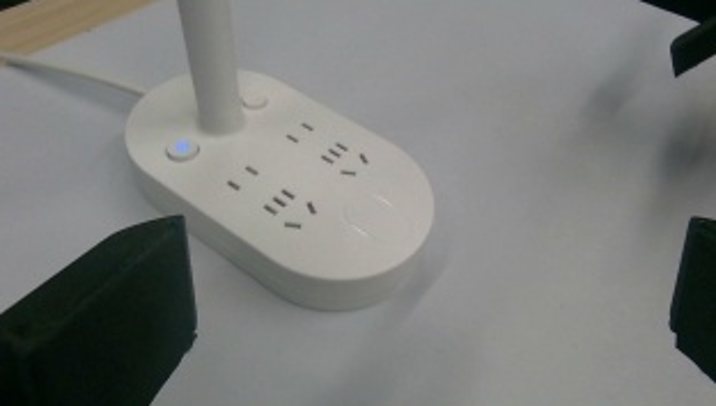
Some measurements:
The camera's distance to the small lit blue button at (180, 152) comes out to 25.8 centimeters.
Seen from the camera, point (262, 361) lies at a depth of 22.6 centimeters.
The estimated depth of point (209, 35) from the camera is 22.6 centimeters.
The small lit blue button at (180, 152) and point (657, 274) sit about 27.1 centimeters from each other.
